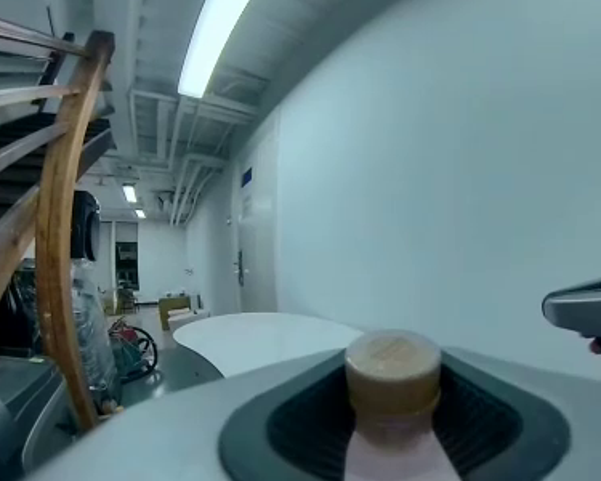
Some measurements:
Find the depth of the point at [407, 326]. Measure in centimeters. 70.8
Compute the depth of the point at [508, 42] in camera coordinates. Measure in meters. 0.368
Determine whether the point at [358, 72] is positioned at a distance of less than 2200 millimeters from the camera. yes
